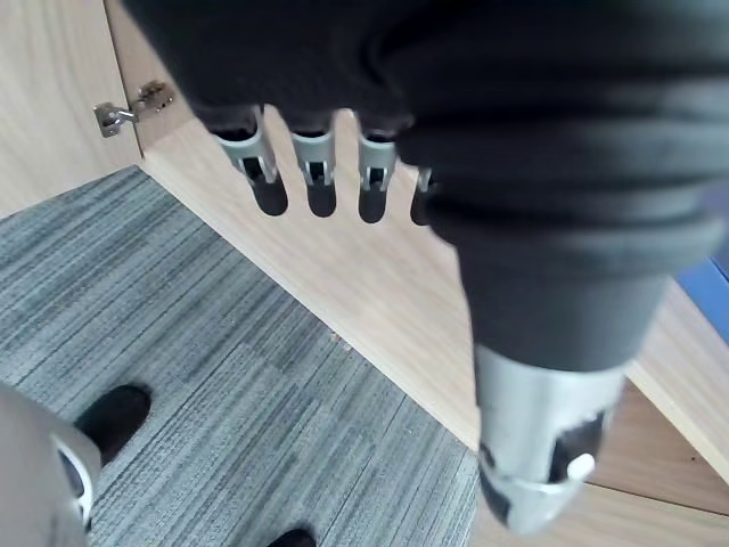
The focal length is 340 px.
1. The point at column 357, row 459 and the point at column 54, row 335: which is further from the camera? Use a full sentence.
Comparing the point at column 357, row 459 with the point at column 54, row 335, the object at greater depth is the point at column 357, row 459.
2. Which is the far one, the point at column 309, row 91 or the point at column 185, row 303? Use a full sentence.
Between the point at column 309, row 91 and the point at column 185, row 303, the greater distance from the camera belongs to the point at column 185, row 303.
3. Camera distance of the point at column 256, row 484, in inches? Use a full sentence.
The camera is separated from the point at column 256, row 484 by 21.1 inches.
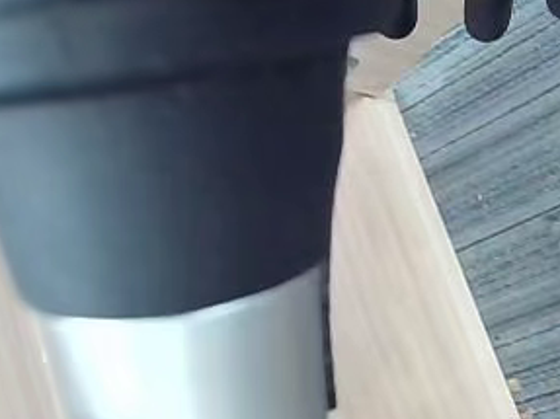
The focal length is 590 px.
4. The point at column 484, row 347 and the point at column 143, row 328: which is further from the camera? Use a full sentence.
Comparing the point at column 484, row 347 with the point at column 143, row 328, the object at greater depth is the point at column 484, row 347.
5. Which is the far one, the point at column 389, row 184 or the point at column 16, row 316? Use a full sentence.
Between the point at column 389, row 184 and the point at column 16, row 316, the greater distance from the camera belongs to the point at column 389, row 184.
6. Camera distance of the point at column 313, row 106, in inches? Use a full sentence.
The camera is separated from the point at column 313, row 106 by 2.4 inches.
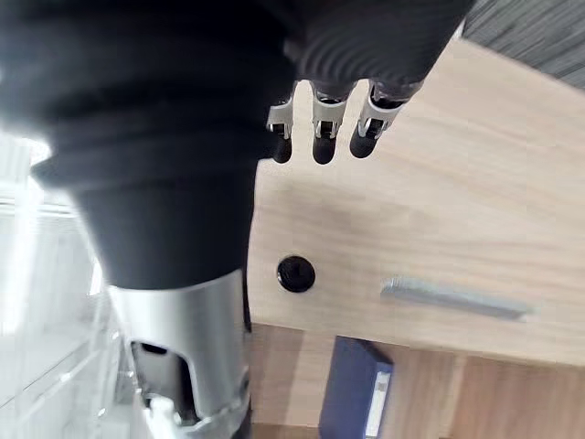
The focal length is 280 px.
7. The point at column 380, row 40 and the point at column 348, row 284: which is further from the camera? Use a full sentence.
Comparing the point at column 380, row 40 with the point at column 348, row 284, the object at greater depth is the point at column 348, row 284.
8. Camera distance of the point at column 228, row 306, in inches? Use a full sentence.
The camera is separated from the point at column 228, row 306 by 2.7 inches.
